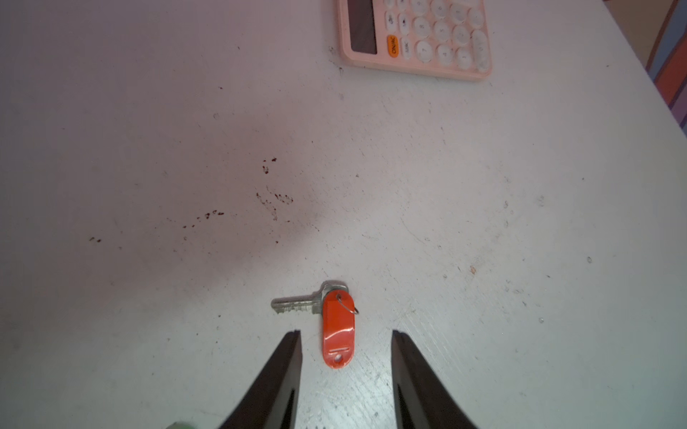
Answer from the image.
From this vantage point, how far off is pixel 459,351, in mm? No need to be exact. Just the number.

186

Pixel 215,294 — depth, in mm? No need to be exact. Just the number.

154

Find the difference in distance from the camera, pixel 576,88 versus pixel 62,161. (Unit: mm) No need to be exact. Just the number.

102

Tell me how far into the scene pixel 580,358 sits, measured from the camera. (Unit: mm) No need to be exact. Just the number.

210

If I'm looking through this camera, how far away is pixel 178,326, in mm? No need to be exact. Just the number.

148

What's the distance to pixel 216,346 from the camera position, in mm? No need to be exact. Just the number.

151

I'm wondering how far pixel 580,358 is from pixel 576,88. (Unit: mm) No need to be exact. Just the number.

244

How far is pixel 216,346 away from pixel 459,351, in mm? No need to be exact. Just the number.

175

